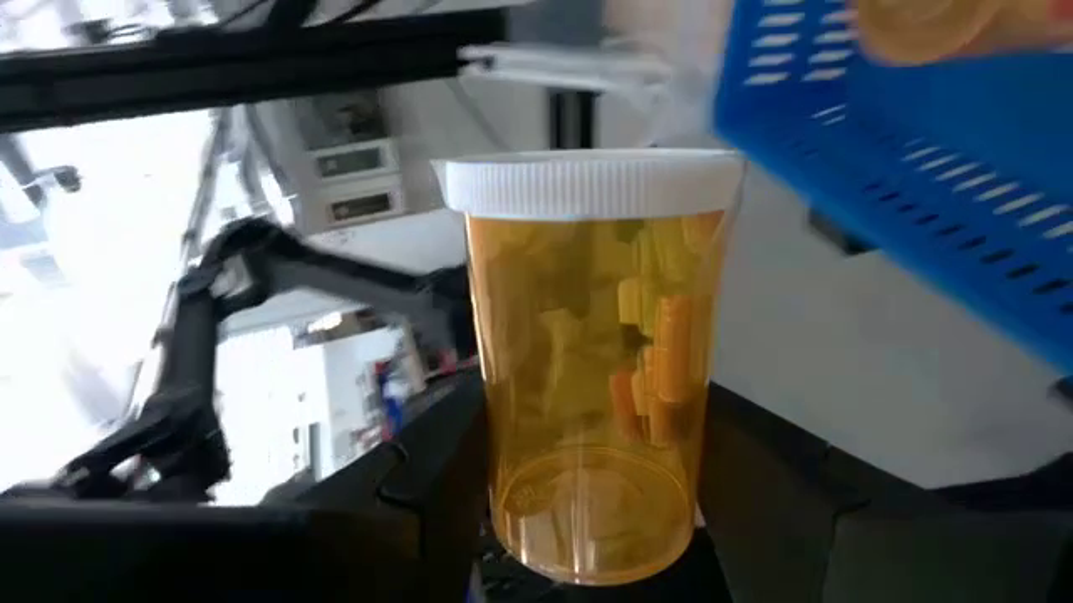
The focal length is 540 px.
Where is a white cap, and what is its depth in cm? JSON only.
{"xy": [639, 183], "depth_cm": 7.2}
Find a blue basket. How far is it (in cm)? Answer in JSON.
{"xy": [922, 151], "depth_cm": 19.1}
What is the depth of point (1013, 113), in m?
0.169
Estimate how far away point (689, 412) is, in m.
0.086
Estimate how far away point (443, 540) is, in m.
0.068
